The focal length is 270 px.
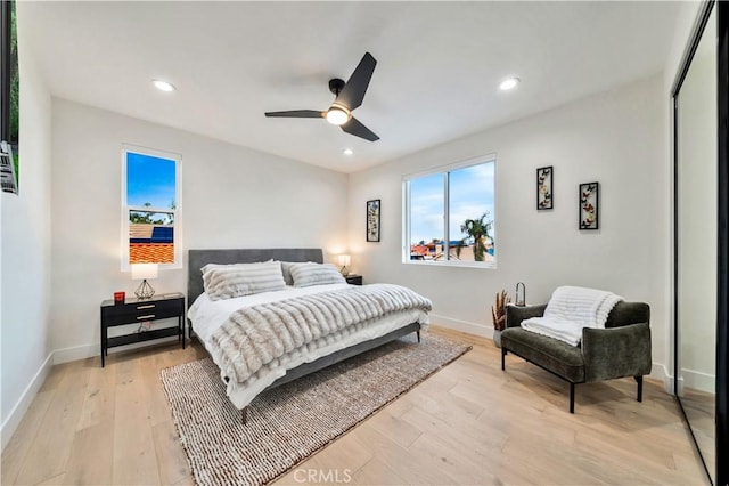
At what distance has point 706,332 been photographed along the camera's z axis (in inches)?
63.2

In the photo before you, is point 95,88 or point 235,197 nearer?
point 95,88

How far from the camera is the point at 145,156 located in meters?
3.37

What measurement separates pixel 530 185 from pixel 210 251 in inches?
167

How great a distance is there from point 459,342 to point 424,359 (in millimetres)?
733

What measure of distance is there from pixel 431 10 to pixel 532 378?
10.0 ft

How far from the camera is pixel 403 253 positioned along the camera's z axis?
4.68 meters

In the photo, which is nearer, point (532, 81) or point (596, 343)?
point (596, 343)

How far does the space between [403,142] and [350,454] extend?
12.0 feet

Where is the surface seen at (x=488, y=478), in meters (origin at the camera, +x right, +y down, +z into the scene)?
(0.67, 1.27, 1.46)

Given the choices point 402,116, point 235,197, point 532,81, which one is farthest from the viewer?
point 235,197

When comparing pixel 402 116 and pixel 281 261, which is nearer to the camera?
pixel 402 116

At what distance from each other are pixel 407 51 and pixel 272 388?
2920 mm

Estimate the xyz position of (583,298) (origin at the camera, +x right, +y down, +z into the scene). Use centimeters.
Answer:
(204, 51, 250)

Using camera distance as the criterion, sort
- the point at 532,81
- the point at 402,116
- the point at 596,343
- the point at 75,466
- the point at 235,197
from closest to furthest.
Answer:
the point at 75,466 → the point at 596,343 → the point at 532,81 → the point at 402,116 → the point at 235,197

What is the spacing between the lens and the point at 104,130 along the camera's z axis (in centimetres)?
304

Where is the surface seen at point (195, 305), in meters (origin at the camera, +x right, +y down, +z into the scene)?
(-2.03, 0.75, 3.23)

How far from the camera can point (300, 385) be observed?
7.82 ft

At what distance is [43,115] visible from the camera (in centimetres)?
250

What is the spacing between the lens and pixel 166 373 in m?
2.60

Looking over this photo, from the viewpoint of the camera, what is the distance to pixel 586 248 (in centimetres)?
281

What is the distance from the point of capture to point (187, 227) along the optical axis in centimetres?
362

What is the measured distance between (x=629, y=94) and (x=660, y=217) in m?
1.20
